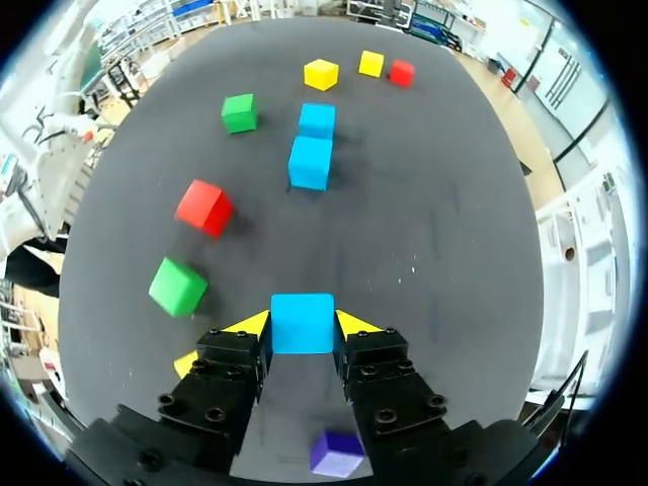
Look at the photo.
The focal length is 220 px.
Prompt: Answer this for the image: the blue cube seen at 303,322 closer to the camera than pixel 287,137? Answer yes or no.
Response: yes

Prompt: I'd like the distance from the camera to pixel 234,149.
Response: around 7.4 in

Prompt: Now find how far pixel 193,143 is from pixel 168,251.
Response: around 4.8 in

